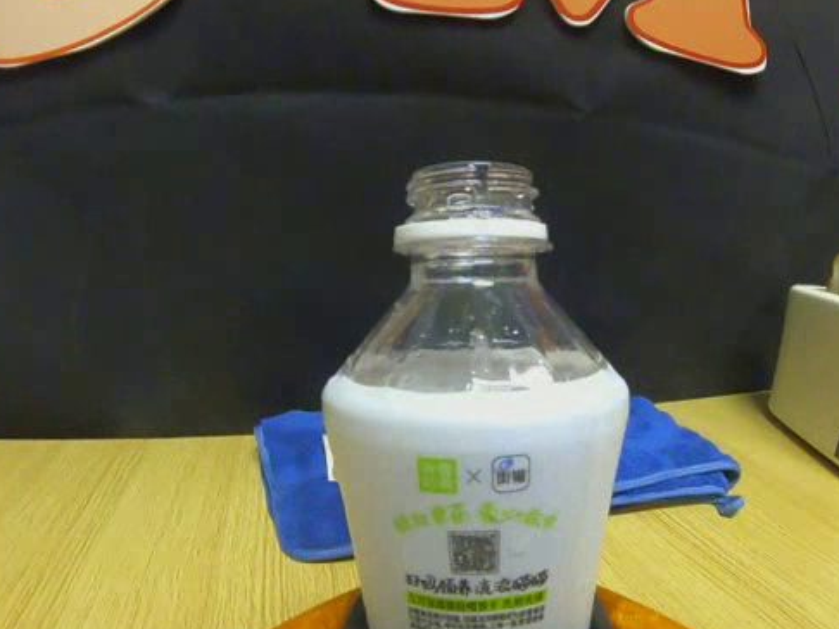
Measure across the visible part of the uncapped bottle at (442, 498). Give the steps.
Physical span ≈ 5.2 cm
Edge pixels: (338, 484), (605, 520)
Span in pixels = √((605 − 338)² + (520 − 484)²) = 269 px
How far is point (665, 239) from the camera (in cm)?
49.0
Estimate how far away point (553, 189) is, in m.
0.45
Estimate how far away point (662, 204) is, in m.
0.47
